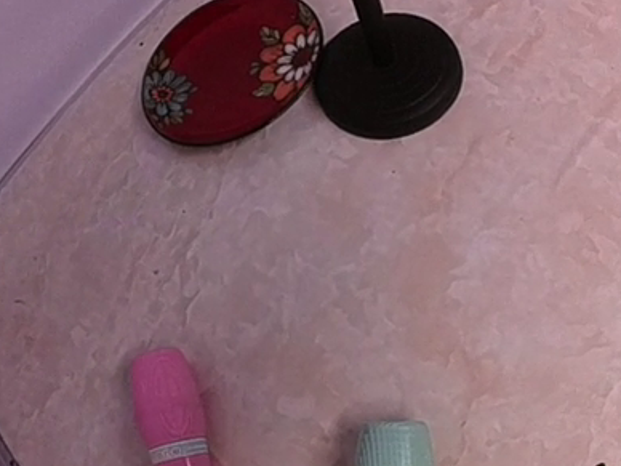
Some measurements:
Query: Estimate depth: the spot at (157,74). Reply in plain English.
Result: 46 cm.
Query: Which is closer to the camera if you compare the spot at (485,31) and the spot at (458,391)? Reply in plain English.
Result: The spot at (458,391) is in front.
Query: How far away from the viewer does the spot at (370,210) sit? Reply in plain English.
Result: 38 cm.
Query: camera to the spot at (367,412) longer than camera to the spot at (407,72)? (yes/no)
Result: no
